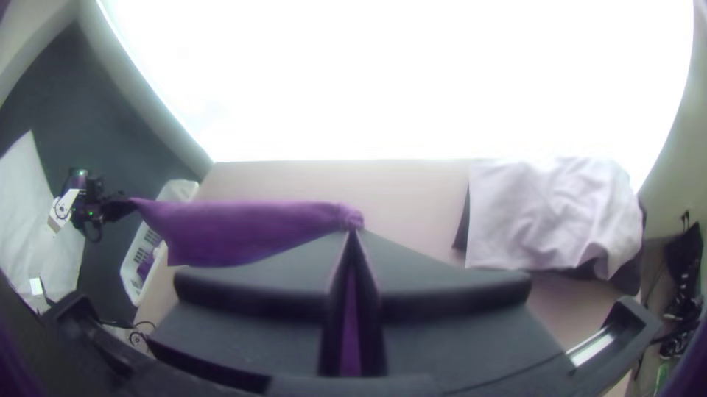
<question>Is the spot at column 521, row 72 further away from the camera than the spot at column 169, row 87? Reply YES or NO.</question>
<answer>NO</answer>
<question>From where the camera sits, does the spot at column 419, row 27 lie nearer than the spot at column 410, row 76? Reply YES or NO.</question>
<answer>YES</answer>
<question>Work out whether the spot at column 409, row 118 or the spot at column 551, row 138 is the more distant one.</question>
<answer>The spot at column 409, row 118 is the farther one.</answer>
